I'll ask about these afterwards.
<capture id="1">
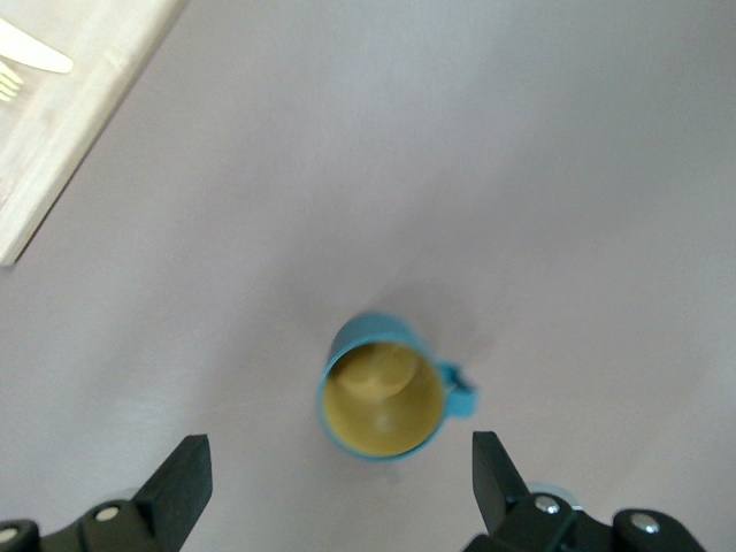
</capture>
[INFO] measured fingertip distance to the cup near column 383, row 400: 7.8 inches
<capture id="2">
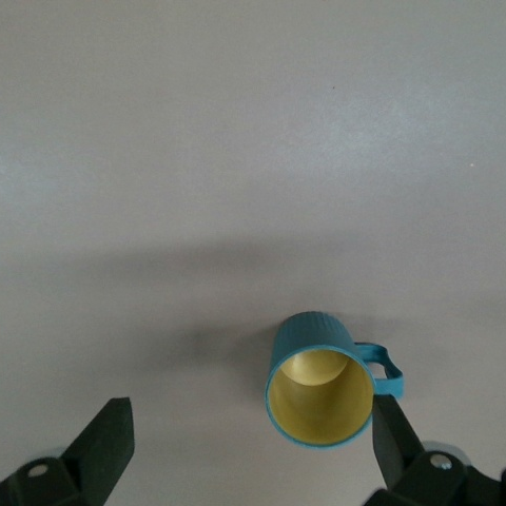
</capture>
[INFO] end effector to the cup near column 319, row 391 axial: 7.8 inches
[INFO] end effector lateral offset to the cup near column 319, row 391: 1.9 inches right
